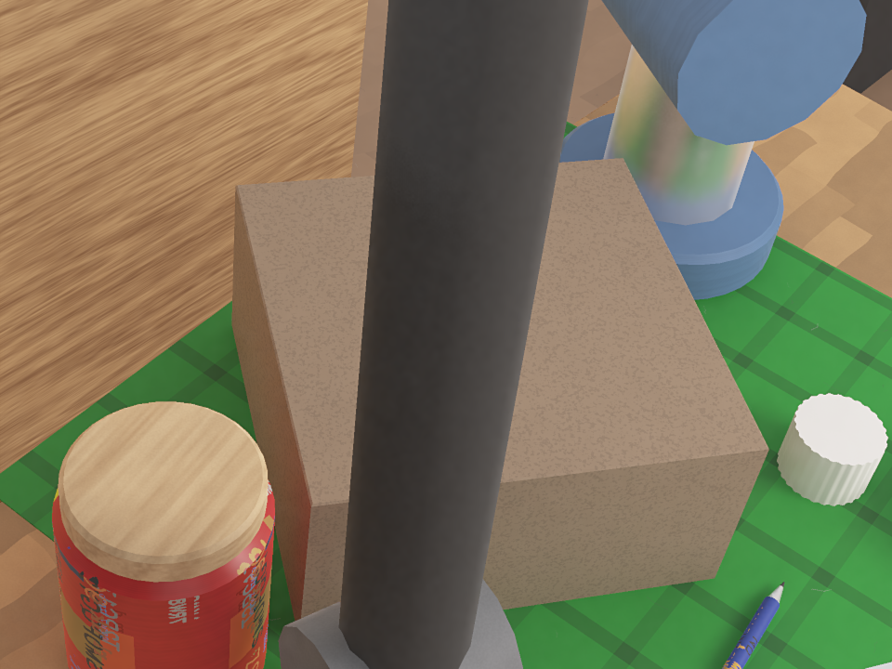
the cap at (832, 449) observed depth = 737 mm
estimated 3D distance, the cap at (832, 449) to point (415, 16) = 458 mm
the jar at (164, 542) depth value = 543 mm
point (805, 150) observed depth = 957 mm
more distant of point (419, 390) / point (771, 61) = point (771, 61)
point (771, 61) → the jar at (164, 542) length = 388 mm
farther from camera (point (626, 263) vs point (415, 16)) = point (626, 263)
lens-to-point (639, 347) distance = 677 mm
